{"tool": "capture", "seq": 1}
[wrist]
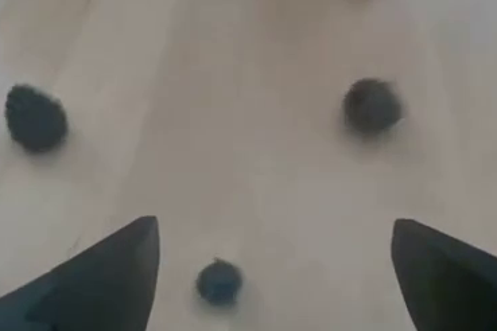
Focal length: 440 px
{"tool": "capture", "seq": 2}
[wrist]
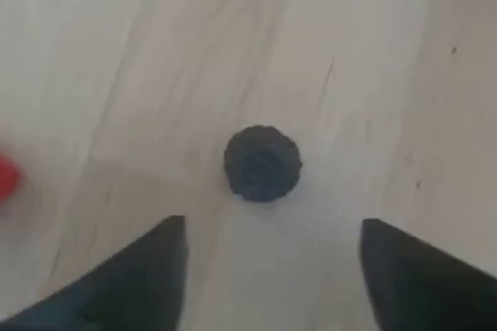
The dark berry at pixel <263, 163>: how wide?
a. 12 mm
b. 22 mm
b. 22 mm
